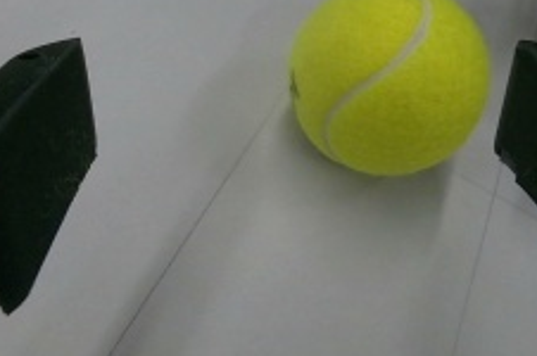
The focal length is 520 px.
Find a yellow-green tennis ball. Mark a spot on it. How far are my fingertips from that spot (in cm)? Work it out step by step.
Where the fingertips would meet: at (286, 91), depth ≈ 10.8 cm
Yellow-green tennis ball: at (390, 67), depth ≈ 14.8 cm
Forward = object depth - fingertip depth = 14.8 - 10.8 = 4.0 cm
Right of the fingertips ≈ 3.2 cm
Down from the fingertips ≈ -0.9 cm
Straight-line distance = √(forward² + right² + down²) = √(4.0² + 3.2² + (-0.9)²) = 5.2 cm
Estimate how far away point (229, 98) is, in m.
0.20
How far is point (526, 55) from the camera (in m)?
0.09
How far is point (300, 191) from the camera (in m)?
0.18
